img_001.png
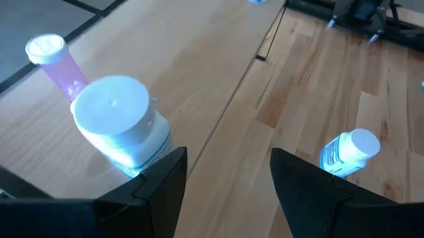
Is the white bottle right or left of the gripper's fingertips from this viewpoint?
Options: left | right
right
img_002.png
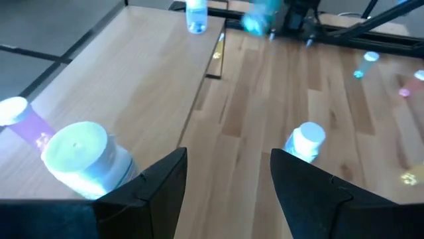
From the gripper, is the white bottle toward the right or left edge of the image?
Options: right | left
right
